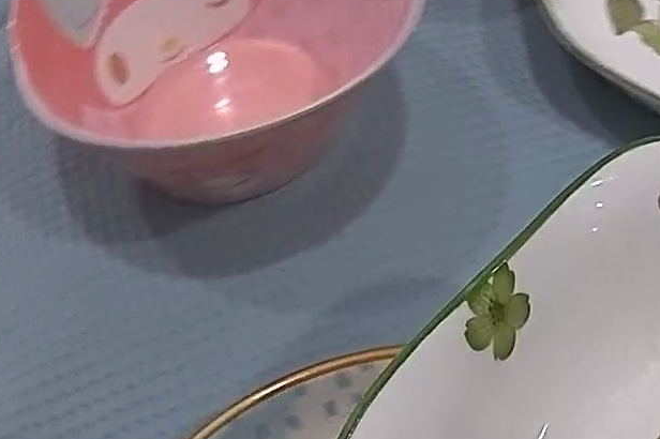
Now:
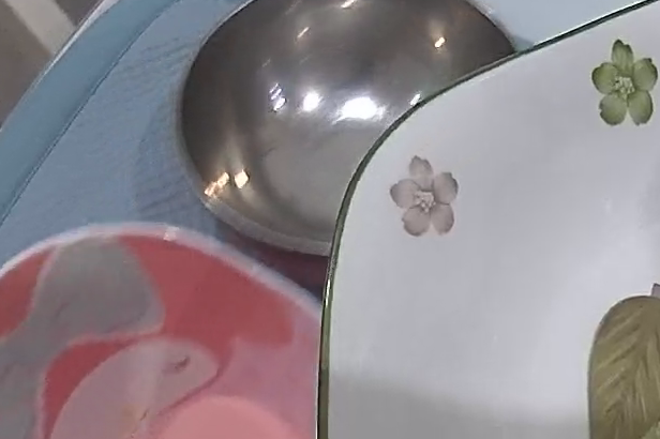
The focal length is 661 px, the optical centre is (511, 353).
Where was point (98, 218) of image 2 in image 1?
out of view
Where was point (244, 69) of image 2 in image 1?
out of view
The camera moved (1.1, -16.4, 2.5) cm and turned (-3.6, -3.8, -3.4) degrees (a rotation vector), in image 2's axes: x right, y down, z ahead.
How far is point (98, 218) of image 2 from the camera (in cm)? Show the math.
Same point in image 1: out of view, so can't triangulate
Depth ≈ 22.7 cm
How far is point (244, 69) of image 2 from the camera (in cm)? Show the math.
Same point in image 1: out of view, so can't triangulate
Depth ≈ 20.2 cm
